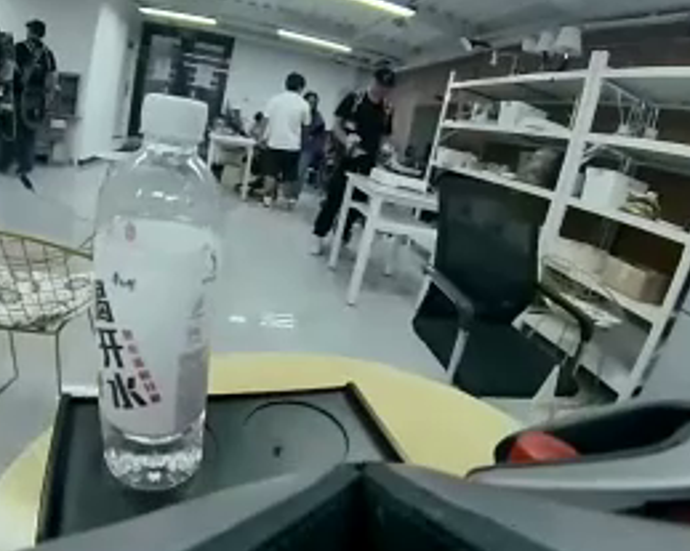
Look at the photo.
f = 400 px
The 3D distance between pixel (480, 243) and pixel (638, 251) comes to 1.8m.
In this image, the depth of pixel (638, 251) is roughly 2.4m.
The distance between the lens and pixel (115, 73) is 5.0m.
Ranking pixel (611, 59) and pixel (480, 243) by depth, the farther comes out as pixel (611, 59).
